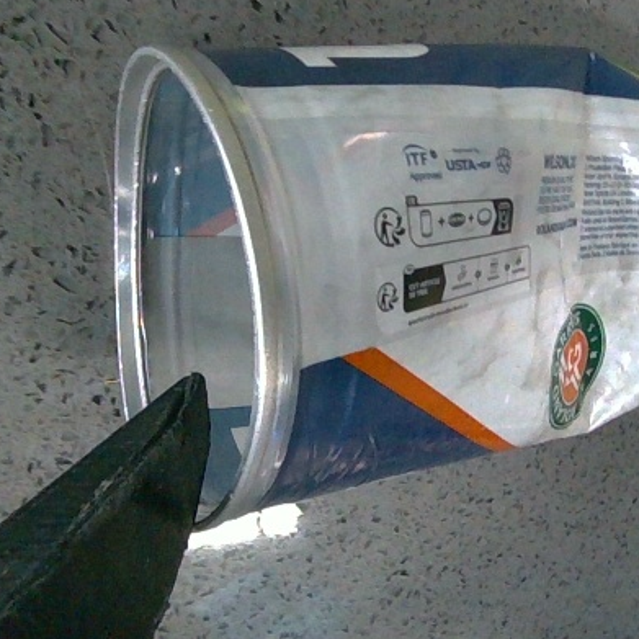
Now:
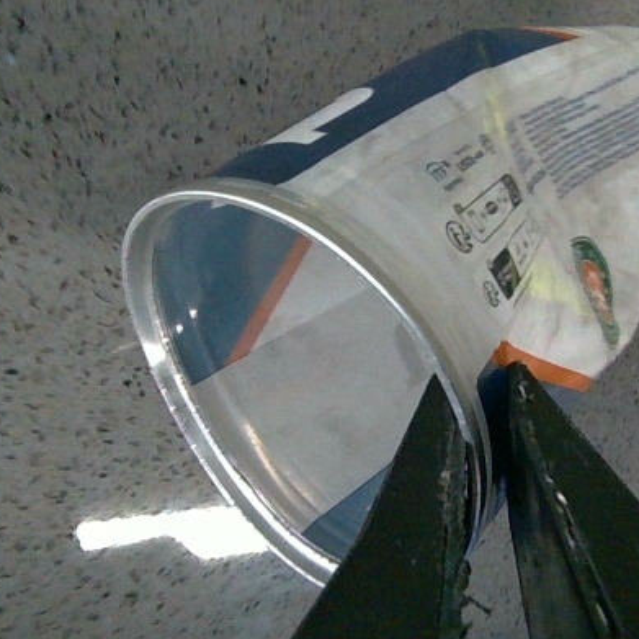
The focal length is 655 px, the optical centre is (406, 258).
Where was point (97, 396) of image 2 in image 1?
[56, 416]
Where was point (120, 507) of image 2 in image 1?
hidden
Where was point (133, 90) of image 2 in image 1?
[108, 4]
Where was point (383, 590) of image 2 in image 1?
on the gripper
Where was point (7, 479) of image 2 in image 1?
out of view
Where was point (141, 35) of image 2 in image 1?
out of view
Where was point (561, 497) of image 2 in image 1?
on the gripper
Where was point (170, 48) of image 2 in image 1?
out of view
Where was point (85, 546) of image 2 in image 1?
hidden
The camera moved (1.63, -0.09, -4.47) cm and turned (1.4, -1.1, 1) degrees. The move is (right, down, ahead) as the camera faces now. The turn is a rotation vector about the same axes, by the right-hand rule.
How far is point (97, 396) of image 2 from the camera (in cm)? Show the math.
In image 1: (56, 416)
Lens distortion: small
With the camera's turn undone = (56, 416) rotated by (-1.4, 1.1, -1) degrees = (73, 437)
Shift in y = 437 - 396 = 41 px
Pixels from centre = 437 - 258 = 179 px
Depth = (focal length · move down - pixels from centre · move ahead) / shift = (655 · (-0.09) - 179 · (-4.47)) / 41 = (-58.95 - (-800.13)) / 41 = 741.18 / 41 = 18.1 cm
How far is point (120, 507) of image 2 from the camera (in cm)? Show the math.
In image 1: hidden, so can't triangulate
Estimated depth ≈ 18.4 cm
